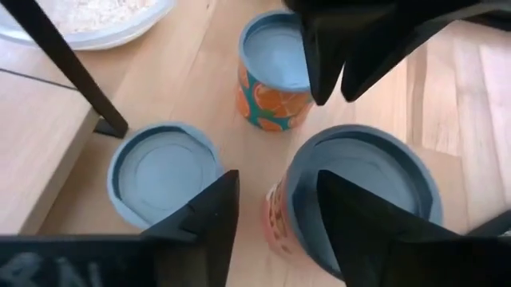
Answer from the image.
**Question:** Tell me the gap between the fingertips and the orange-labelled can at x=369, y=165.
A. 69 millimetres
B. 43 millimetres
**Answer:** B

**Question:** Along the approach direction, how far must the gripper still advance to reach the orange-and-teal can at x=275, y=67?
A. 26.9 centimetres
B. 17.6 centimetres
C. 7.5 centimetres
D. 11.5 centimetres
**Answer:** C

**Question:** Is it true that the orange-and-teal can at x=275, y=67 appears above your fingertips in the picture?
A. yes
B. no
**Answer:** A

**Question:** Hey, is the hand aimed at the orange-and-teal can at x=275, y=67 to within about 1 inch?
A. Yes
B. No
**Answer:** B

